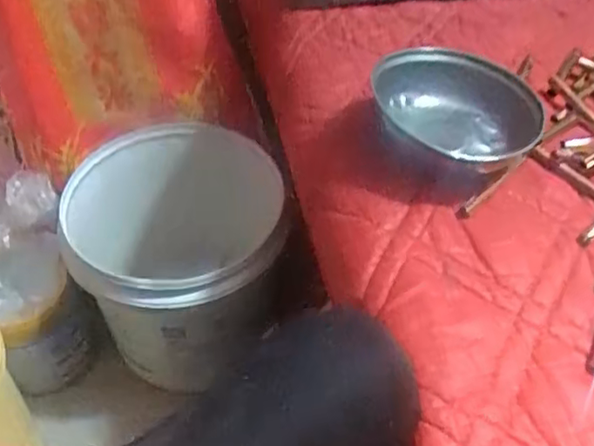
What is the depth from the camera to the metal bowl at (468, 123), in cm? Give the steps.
Opposite edges: (376, 114), (545, 114)
Real size parallel to the image plane ≈ 13.8 cm
Size in the image = 545 − 376 = 169 px
Focal length ≈ 630 px
Distance = focal length × real size / size in the image = 630 × 13.8 / 169 = 51.4 cm
